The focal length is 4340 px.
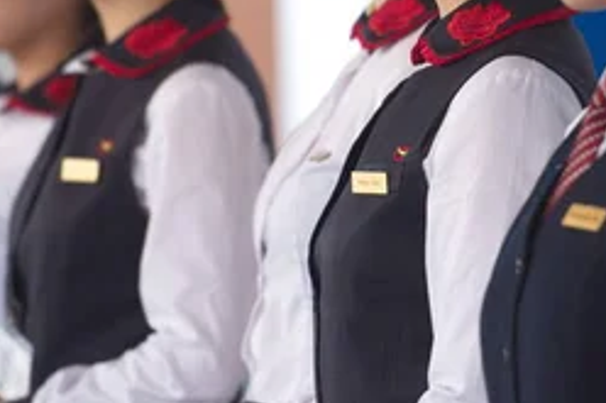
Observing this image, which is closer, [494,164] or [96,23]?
[494,164]

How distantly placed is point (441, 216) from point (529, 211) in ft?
1.03

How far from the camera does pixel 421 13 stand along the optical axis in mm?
4924

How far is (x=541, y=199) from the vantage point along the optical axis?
157 inches

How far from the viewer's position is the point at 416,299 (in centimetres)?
447

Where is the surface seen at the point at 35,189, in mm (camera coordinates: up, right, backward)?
(16, -359, -5827)

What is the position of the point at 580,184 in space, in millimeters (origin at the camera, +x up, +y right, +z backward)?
(15, 250, -3908)

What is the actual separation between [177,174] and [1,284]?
3.34 feet

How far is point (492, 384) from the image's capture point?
13.3 ft

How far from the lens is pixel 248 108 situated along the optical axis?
18.5 feet

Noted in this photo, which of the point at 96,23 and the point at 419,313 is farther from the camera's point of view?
the point at 96,23

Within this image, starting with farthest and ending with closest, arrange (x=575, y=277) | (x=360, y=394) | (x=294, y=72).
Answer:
1. (x=294, y=72)
2. (x=360, y=394)
3. (x=575, y=277)

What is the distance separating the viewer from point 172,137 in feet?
18.1

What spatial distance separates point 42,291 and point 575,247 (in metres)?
1.93

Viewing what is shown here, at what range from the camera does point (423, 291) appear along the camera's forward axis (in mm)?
4467

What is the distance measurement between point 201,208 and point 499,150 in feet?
3.98

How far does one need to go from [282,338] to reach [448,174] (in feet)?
2.80

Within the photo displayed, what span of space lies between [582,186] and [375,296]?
2.04 ft

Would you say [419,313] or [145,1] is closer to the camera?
[419,313]

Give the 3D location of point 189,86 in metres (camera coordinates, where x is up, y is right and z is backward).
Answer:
(0.15, -0.15, -5.57)

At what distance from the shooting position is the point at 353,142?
4.72m

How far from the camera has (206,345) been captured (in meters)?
5.44

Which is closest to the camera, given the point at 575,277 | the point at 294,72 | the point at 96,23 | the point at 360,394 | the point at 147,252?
the point at 575,277
